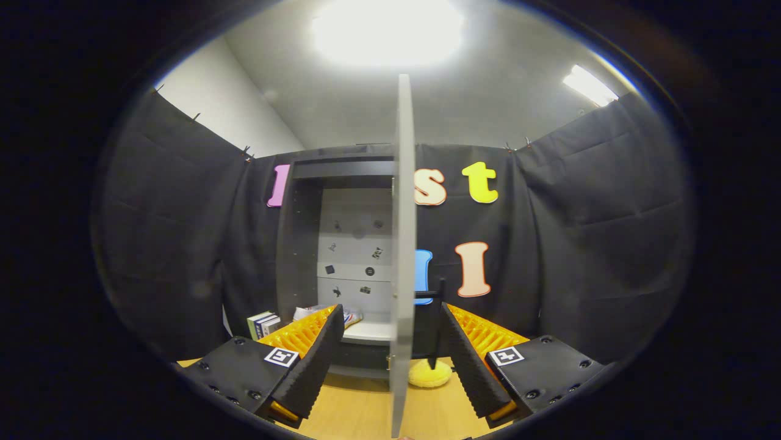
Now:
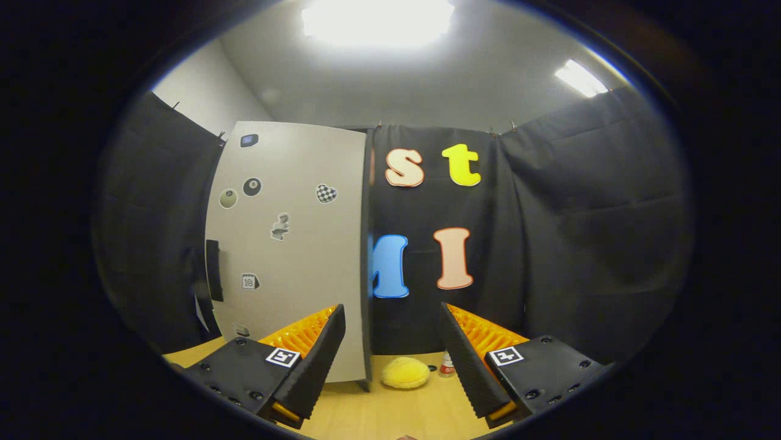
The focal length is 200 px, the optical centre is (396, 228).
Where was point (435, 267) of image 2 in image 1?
[456, 277]
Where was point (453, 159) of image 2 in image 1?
[472, 177]
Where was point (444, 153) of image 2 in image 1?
[464, 171]
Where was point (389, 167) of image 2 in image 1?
[415, 187]
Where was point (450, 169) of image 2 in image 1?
[470, 187]
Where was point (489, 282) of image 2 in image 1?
[506, 290]
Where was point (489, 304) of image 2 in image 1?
[506, 310]
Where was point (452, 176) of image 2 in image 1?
[472, 194]
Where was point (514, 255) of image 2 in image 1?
[529, 266]
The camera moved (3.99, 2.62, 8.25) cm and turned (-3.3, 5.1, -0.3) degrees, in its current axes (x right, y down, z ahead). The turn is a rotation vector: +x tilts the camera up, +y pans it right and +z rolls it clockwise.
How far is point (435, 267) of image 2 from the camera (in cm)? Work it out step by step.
Same point in image 1: (456, 277)
Lens distortion: too large to triangulate
Depth ≈ 85.0 cm
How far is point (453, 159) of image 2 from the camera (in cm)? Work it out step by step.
Same point in image 1: (472, 177)
Lens distortion: too large to triangulate
Depth ≈ 91.6 cm
